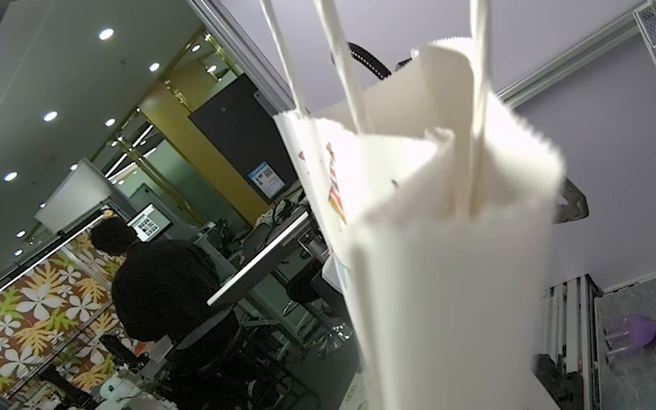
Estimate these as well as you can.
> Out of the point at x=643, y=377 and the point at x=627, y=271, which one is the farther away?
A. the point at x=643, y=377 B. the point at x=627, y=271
B
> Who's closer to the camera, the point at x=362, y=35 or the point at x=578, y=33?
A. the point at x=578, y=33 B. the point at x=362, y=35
A
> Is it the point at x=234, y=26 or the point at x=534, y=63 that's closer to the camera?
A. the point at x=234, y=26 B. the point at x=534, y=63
B
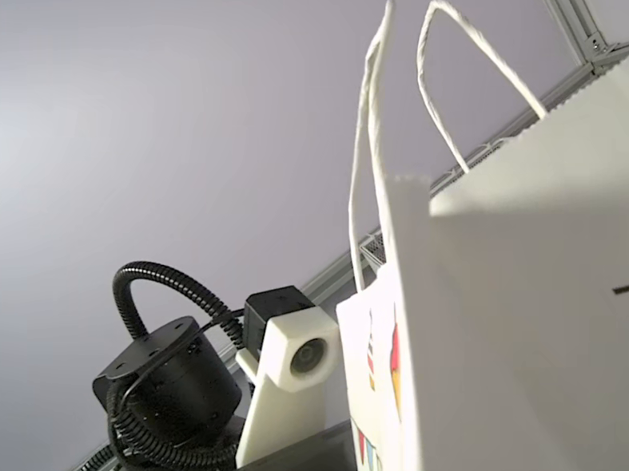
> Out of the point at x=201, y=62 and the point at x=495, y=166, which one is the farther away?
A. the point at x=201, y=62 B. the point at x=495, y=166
A
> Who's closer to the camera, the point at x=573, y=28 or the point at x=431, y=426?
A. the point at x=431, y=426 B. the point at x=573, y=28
A
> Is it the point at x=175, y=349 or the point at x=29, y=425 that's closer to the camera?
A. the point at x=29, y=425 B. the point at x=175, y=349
B
